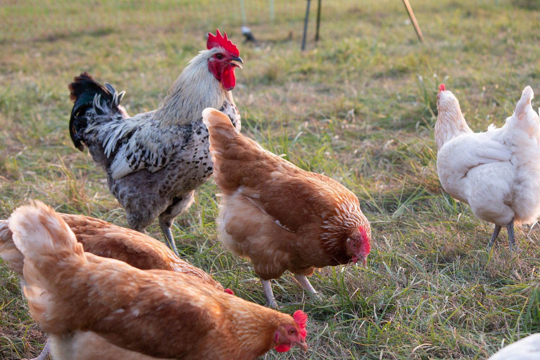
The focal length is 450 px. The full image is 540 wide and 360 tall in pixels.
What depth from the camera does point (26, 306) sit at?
308 cm

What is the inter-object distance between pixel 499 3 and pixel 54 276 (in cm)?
1300

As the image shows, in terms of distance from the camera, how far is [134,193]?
149 inches

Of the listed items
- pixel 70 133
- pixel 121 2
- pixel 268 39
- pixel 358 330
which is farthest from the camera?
pixel 121 2

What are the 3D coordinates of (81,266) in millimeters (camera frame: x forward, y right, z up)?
(2180, -921, -422)

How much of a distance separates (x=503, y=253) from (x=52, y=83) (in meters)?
7.05

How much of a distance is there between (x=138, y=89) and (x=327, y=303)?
525cm

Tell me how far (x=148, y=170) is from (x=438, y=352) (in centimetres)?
257

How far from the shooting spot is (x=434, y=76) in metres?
6.21

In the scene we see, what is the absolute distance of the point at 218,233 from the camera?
352cm

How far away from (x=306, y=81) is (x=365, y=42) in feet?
6.99

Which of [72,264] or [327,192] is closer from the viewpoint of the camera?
[72,264]

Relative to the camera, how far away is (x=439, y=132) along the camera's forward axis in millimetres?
4102

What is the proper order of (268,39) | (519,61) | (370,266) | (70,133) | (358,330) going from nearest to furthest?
(358,330) < (370,266) < (70,133) < (519,61) < (268,39)

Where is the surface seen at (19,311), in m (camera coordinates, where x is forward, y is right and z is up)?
(3.05, -1.72, -0.90)

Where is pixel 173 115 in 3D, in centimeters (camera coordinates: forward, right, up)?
(382, -83, 55)

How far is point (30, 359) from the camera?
2760mm

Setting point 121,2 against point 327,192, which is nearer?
point 327,192

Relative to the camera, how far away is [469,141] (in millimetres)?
3621

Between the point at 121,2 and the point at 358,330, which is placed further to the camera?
the point at 121,2

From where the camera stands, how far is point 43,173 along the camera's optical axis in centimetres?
502

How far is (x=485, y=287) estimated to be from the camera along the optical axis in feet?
9.97

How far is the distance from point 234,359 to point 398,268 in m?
1.57
